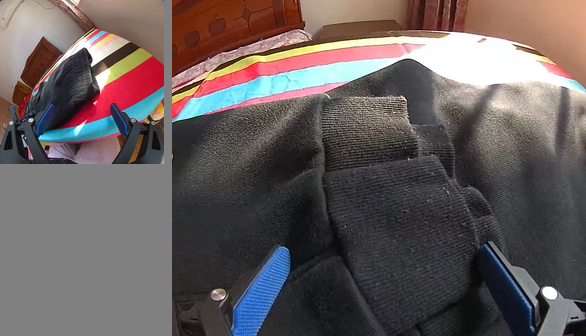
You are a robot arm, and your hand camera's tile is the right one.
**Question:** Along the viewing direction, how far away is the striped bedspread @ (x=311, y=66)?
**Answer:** 29 cm

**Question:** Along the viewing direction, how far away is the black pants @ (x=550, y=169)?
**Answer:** 14 cm

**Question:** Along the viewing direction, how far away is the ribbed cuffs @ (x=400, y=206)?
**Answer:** 10 cm

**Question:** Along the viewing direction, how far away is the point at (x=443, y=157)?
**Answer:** 13 cm

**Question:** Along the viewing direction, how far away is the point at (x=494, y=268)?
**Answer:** 8 cm

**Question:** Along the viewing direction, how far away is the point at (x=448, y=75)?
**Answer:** 27 cm

